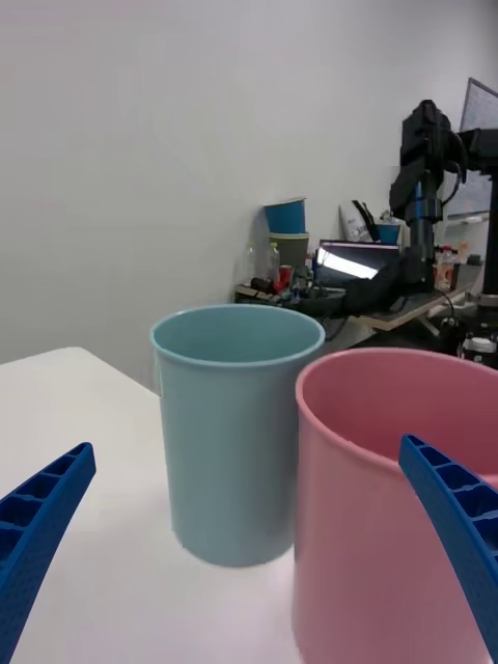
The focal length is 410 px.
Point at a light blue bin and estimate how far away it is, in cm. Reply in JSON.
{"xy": [228, 409], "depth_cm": 33.0}
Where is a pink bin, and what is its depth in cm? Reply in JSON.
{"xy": [367, 565], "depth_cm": 23.3}
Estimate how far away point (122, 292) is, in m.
1.545
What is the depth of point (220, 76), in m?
1.617
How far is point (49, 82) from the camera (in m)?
1.198
